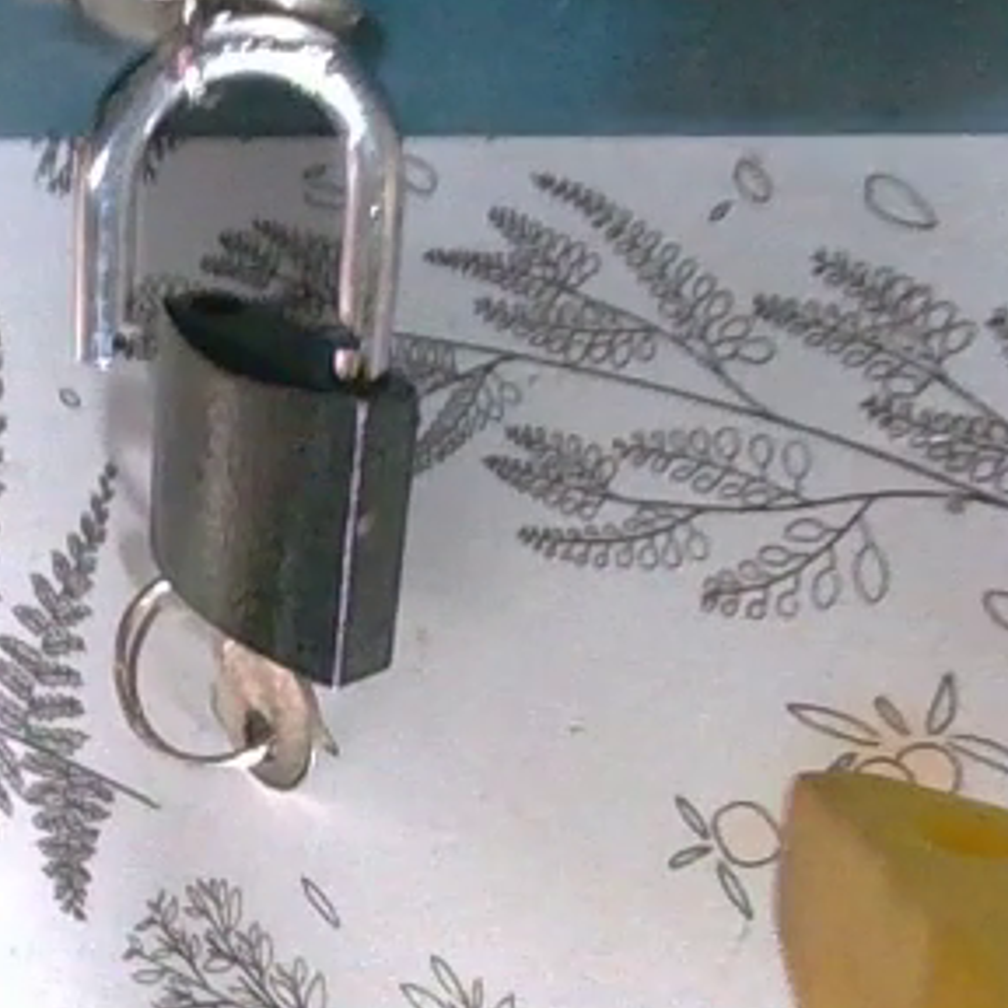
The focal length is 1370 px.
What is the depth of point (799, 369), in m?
0.124
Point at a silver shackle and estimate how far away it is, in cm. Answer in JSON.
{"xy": [246, 162], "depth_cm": 15.3}
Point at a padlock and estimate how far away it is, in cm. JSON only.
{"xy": [281, 509], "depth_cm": 10.8}
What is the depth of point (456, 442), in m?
0.138
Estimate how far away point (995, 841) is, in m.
0.078
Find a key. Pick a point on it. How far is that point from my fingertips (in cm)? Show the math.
Where the fingertips would meet: at (374, 852), depth: about 9.3 cm
Key: at (267, 712), depth: about 14.2 cm
Forward = object depth - fingertip depth = 14.2 - 9.3 = 4.9 cm
Right of the fingertips: about -1.0 cm
Down from the fingertips: about 0.4 cm
Straight-line distance = sqrt(forward^2 + right^2 + down^2) = sqrt(4.9^2 + (-1.0)^2 + 0.4^2) = 5.0 cm
